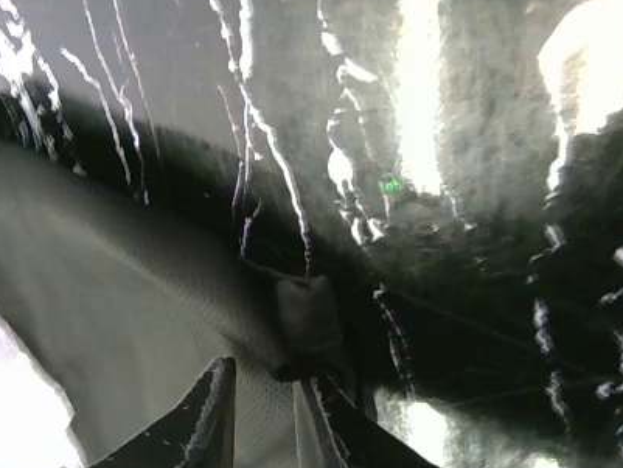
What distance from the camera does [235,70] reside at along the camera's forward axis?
0.414 ft

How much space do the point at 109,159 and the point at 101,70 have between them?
0.031m

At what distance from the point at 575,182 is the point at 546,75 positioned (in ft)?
0.047

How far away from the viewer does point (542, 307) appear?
9.5cm

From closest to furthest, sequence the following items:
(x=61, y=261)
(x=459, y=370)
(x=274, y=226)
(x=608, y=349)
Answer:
1. (x=608, y=349)
2. (x=459, y=370)
3. (x=274, y=226)
4. (x=61, y=261)

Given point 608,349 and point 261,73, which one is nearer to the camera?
point 608,349

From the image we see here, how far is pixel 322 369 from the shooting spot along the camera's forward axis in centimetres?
13.5

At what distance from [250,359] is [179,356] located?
4.3 cm

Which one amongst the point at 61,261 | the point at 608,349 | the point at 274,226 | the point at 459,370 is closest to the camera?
the point at 608,349

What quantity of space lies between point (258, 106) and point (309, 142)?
15 mm

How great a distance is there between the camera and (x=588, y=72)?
77mm

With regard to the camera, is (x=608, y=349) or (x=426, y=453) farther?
(x=426, y=453)

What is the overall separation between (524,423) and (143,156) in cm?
12.1

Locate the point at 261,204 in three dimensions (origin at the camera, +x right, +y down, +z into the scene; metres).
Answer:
(-0.011, -0.007, 0.139)

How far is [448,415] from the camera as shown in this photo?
4.78 inches

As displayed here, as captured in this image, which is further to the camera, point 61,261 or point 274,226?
point 61,261

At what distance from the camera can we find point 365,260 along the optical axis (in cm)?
12.1

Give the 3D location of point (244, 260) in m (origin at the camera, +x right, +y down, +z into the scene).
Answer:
(-0.017, 0.007, 0.153)

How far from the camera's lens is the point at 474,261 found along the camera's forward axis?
0.331 ft

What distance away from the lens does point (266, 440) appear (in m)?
0.163

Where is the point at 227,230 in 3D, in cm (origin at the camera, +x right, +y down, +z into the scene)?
(-2.1, -0.1, 15.5)

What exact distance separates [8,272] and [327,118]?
7.64 inches

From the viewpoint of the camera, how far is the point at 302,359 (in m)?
0.133
